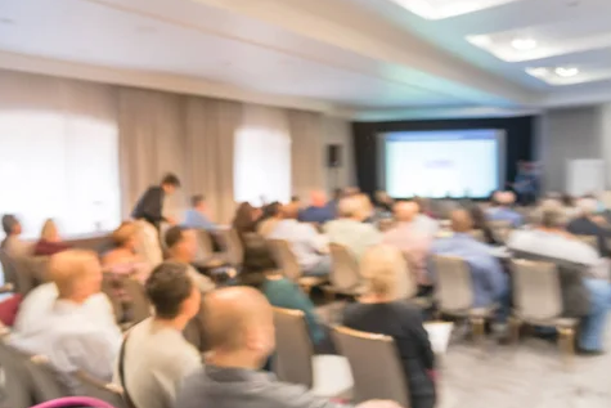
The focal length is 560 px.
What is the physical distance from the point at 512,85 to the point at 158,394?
10.7 meters

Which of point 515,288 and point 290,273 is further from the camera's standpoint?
point 290,273

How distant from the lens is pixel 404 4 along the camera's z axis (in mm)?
5705

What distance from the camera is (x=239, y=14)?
491 cm

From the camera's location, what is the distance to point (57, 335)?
2.61 meters

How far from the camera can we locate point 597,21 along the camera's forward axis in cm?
662

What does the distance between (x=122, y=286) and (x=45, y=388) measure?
233 cm

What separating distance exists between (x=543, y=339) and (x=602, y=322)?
603 millimetres

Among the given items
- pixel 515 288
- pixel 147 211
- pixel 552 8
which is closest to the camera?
pixel 515 288

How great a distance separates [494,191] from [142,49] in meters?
9.31

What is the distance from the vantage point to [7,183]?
7599 millimetres

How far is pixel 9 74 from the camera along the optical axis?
25.0 feet

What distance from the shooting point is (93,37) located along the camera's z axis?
6063mm

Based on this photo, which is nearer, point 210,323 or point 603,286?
point 210,323

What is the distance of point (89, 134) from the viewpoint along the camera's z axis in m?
8.69

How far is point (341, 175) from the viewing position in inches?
584

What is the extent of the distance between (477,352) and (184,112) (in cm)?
696

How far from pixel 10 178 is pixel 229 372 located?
715 cm

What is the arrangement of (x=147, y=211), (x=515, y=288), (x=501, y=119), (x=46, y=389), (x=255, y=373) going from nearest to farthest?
(x=255, y=373) < (x=46, y=389) < (x=515, y=288) < (x=147, y=211) < (x=501, y=119)

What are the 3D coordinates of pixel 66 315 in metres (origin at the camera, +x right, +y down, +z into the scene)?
(-1.15, 0.54, 2.71)

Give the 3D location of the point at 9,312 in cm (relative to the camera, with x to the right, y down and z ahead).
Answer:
(-195, 71, 369)

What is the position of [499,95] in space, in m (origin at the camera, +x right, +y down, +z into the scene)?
(3.79, -2.11, 10.87)
